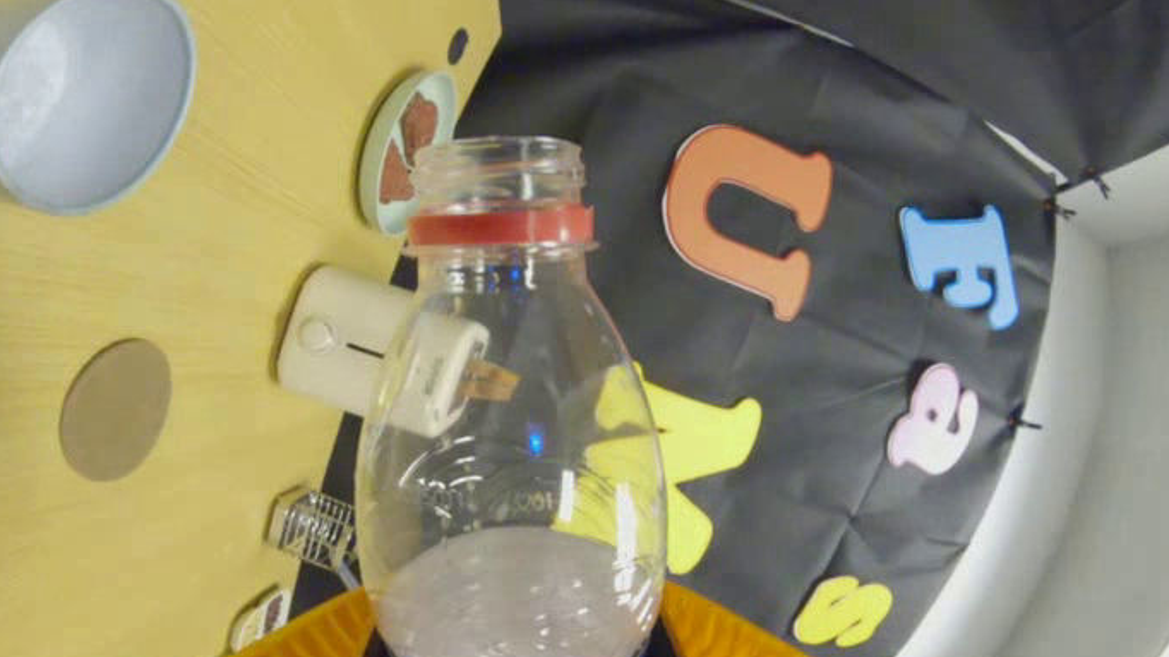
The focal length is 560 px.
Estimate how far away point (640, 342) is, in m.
0.862
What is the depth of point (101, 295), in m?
0.292
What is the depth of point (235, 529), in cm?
56.2
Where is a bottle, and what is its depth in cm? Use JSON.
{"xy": [506, 448], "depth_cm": 9.2}
